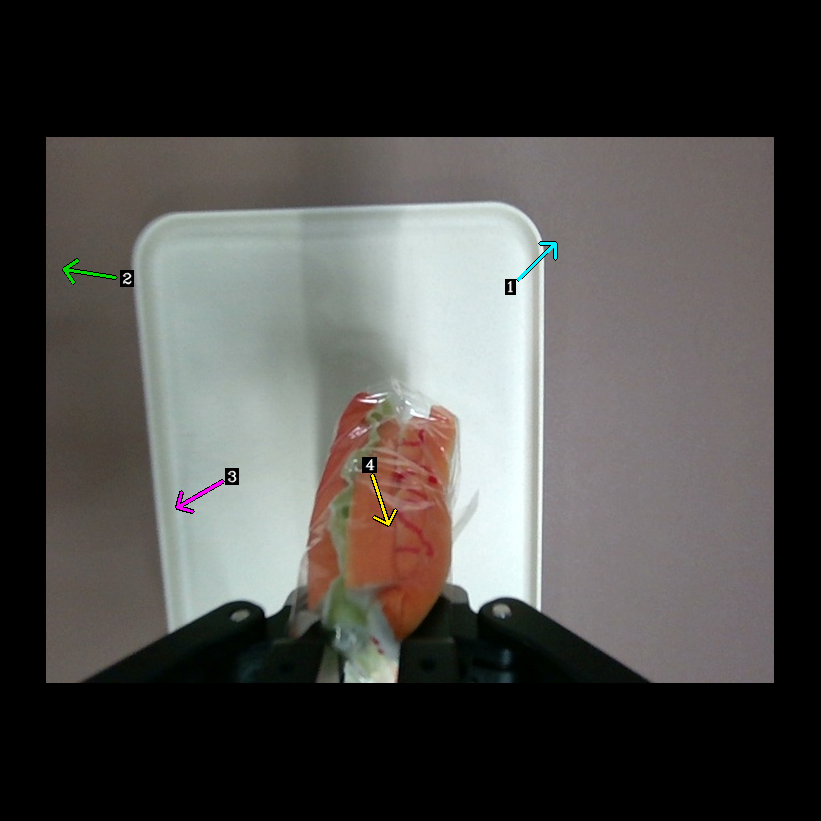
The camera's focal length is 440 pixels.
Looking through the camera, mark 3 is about 31.2 centimetres away.
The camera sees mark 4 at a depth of 12.2 centimetres.
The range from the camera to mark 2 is 29.3 centimetres.
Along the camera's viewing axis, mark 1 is 29.1 centimetres out.
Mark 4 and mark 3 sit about 25.4 centimetres from each other.
